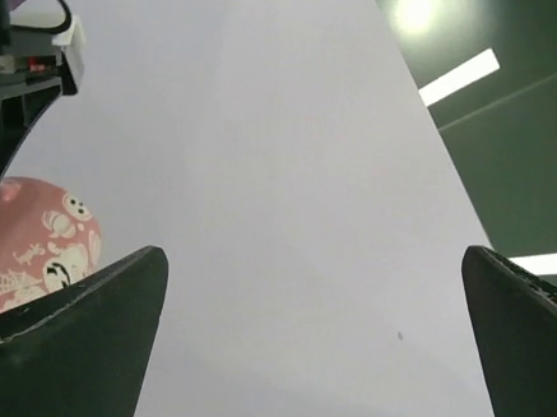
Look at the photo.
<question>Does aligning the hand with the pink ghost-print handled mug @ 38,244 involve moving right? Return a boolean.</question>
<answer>False</answer>
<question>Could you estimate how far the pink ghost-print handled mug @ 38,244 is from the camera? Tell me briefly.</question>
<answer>Close to 23.9cm.</answer>
